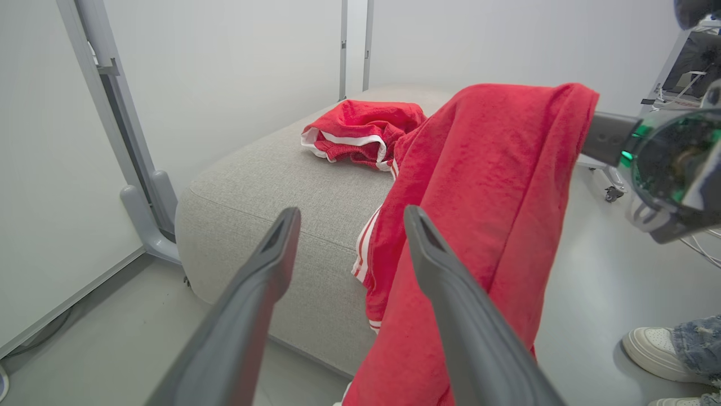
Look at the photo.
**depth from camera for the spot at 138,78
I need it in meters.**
Approx. 0.579 m

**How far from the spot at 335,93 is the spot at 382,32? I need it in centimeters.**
Approx. 36.2 cm

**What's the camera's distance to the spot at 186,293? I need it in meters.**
Approx. 0.660 m

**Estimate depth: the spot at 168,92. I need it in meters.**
Approx. 0.648 m

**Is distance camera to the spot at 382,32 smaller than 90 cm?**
No

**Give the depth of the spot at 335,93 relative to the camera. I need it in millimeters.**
Approx. 1430 mm

